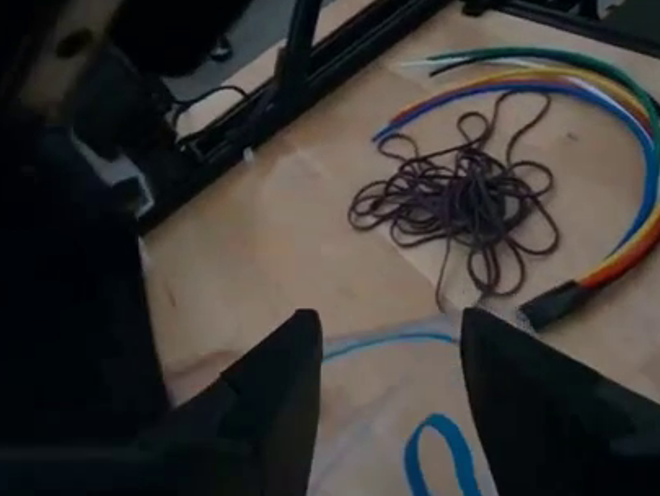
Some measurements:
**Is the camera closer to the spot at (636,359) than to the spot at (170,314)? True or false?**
true

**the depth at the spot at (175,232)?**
53.5 centimeters

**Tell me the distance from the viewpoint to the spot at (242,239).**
48.1 centimeters

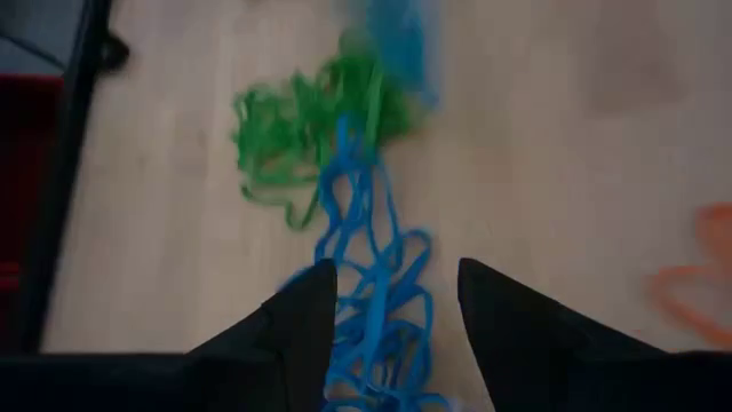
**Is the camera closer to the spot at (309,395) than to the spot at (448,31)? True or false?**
true

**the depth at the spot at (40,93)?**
107.8 centimeters

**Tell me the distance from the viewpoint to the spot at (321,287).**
8.4 centimeters

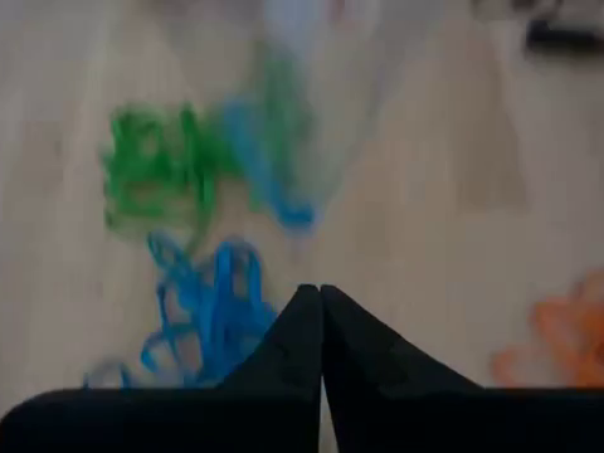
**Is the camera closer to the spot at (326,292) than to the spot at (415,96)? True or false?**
true

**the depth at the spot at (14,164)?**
27.9 centimeters

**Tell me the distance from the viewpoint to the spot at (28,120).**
29.2 centimeters

